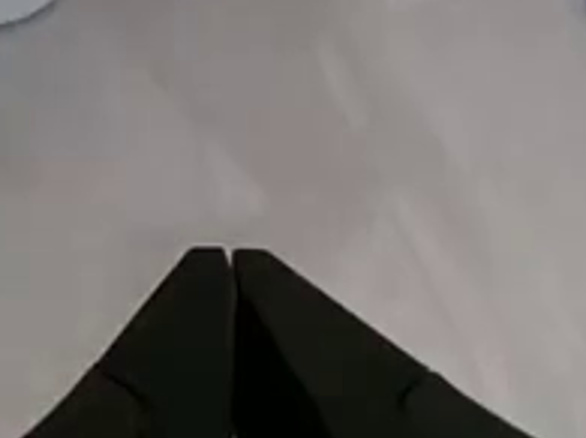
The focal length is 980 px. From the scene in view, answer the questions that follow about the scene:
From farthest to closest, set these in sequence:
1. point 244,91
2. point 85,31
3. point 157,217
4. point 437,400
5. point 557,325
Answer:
point 85,31 → point 244,91 → point 157,217 → point 557,325 → point 437,400

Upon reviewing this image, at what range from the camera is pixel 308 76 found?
0.397 meters

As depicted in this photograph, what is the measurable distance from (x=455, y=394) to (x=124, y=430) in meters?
0.025

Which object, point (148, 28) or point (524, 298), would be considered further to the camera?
point (148, 28)

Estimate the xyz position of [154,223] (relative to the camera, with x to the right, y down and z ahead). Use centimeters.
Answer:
(-4.9, 0.2, 34.2)

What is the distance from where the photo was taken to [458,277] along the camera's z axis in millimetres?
317

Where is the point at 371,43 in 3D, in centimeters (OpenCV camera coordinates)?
(3.1, -7.3, 40.9)

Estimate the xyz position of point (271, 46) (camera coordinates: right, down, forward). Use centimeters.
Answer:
(-1.0, -7.3, 41.5)

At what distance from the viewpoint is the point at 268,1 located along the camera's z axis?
438 mm

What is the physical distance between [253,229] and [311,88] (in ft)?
0.260

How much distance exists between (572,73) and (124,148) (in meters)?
0.172

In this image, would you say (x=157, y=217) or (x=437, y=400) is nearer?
(x=437, y=400)

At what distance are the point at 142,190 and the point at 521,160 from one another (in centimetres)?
13.3

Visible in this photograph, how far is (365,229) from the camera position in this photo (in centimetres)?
33.4

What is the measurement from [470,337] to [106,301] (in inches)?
4.43

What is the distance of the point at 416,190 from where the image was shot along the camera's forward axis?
346 mm

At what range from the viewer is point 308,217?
0.339 m

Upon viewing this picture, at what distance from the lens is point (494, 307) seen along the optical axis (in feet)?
1.009

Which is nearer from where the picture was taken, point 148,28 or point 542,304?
point 542,304

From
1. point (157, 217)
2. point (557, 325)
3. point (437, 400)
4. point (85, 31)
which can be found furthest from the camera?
point (85, 31)

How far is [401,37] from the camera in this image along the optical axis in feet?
1.348

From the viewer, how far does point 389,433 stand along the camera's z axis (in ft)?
0.227

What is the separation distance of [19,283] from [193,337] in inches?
10.09
